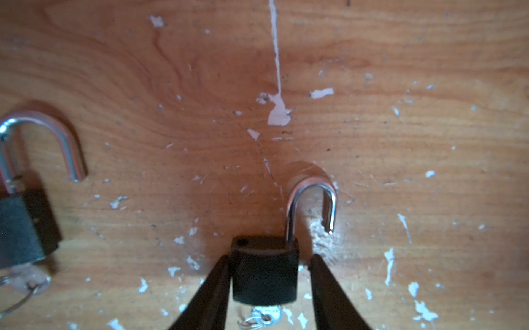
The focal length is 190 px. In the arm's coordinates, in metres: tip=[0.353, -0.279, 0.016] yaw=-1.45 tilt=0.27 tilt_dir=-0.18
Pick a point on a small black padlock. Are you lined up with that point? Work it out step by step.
Small black padlock: pixel (265, 274)
Spot straight below the gripper: (267, 265)
Offset right in the image ≈ -0.002 m
Offset up in the image ≈ 0.003 m
Image right, in the arm's axes = (cos(yaw), sin(yaw)) = (cos(-1.45), sin(-1.45)) = (0.121, -0.993)
Image up, in the arm's axes = (-sin(yaw), cos(yaw)) = (0.993, 0.121)
Move = offset right · image right + offset up · image up = -0.002 · (0.121, -0.993) + 0.003 · (0.993, 0.121) = (0.003, 0.002) m
Goal = tip + move = (0.353, -0.279) + (0.003, 0.002) = (0.356, -0.277) m
Length of the move = √(0.003² + 0.002²) = 0.004 m
Lined up (within 0.02 m)? 0.004 < 0.02, so yes
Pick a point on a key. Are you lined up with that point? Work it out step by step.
Key: pixel (265, 314)
Spot straight below the gripper: (267, 265)
Offset right in the image ≈ -0.001 m
Offset up in the image ≈ -0.033 m
Image right, in the arm's axes = (cos(yaw), sin(yaw)) = (cos(-1.45), sin(-1.45)) = (0.121, -0.993)
Image up, in the arm's axes = (-sin(yaw), cos(yaw)) = (0.993, 0.121)
Move = offset right · image right + offset up · image up = -0.001 · (0.121, -0.993) + (-0.033) · (0.993, 0.121) = (-0.033, -0.003) m
Goal = tip + move = (0.353, -0.279) + (-0.033, -0.003) = (0.320, -0.282) m
Length of the move = √((-0.033)² + (-0.003)²) = 0.033 m
Lined up (within 0.02 m)? 0.033 ≥ 0.02, so no
